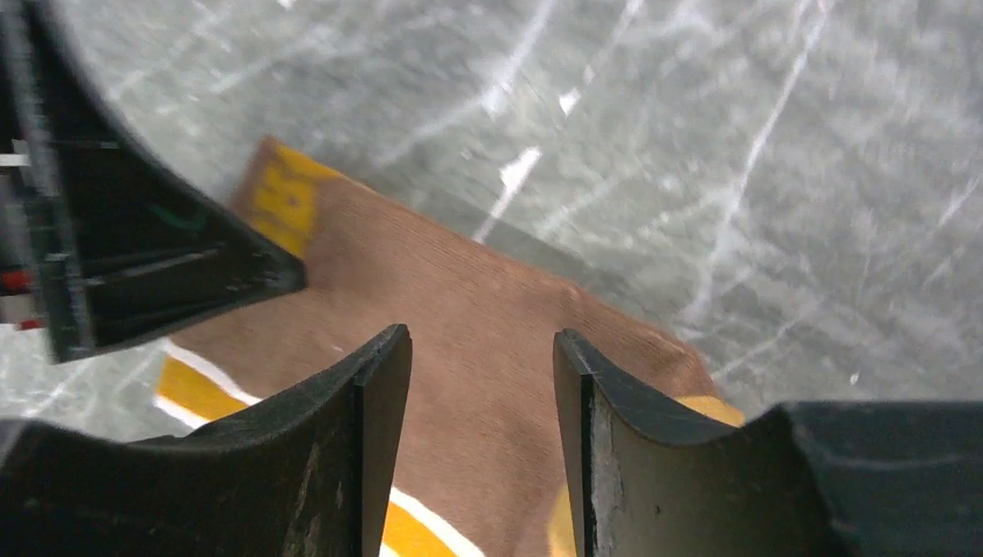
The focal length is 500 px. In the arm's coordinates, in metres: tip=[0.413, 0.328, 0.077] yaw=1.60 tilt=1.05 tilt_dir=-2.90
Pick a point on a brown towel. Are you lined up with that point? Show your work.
Brown towel: pixel (398, 272)
Where the gripper would land if it went straight down: (530, 341)
Gap right in the image ~ -0.053 m
Gap up in the image ~ 0.029 m
Image right, in the arm's axes = (cos(yaw), sin(yaw)) = (cos(1.60), sin(1.60)) = (-0.029, 1.000)
Image up, in the arm's axes = (-sin(yaw), cos(yaw)) = (-1.000, -0.029)
Move = gap right * image right + gap up * image up = -0.053 * (-0.029, 1.000) + 0.029 * (-1.000, -0.029) = (-0.027, -0.054) m
Target = tip + move = (0.413, 0.328) + (-0.027, -0.054) = (0.386, 0.274) m
Distance to move = sqrt((-0.027)**2 + (-0.054)**2) = 0.060 m
Lined up (within 0.02 m)? 0.060 >= 0.02, so no
